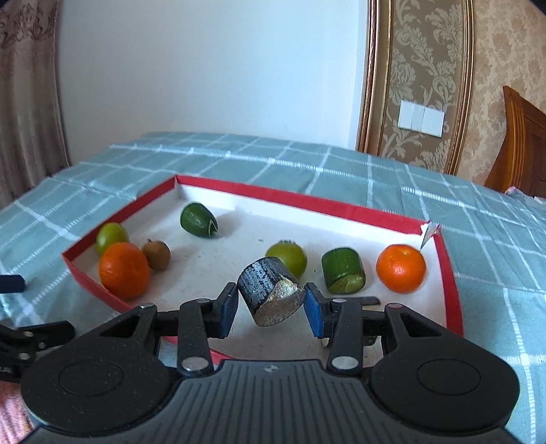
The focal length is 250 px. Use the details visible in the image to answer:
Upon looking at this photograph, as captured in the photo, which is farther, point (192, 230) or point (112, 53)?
point (112, 53)

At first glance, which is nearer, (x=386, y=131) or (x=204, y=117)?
(x=386, y=131)

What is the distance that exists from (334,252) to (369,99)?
0.652 metres

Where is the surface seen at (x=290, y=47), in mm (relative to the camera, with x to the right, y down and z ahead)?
(63, -574, 667)

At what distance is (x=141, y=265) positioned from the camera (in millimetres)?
178

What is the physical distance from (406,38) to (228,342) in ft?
2.872

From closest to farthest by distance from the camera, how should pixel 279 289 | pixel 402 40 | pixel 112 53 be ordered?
pixel 279 289 → pixel 402 40 → pixel 112 53

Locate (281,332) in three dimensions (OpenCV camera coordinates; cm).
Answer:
(0.7, 7.4, 16.9)

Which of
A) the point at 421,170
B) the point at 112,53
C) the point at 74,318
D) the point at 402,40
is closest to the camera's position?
the point at 74,318

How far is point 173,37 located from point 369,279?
3.083 ft

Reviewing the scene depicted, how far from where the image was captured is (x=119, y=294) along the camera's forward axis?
6.51 inches

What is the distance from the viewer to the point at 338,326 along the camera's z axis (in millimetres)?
76

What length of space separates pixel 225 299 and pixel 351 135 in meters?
0.808

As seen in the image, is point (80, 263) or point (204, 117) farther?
point (204, 117)

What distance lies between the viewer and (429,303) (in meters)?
0.183

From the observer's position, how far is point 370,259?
0.234 m

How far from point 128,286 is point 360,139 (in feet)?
2.455

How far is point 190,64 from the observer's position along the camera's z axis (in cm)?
71.1

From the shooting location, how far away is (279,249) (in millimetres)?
199

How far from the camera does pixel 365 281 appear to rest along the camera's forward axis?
0.211 m

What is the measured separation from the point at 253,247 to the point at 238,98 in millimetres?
700

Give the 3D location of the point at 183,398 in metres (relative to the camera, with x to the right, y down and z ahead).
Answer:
(-0.019, 0.036, 0.043)

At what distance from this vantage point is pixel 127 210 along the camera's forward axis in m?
0.246
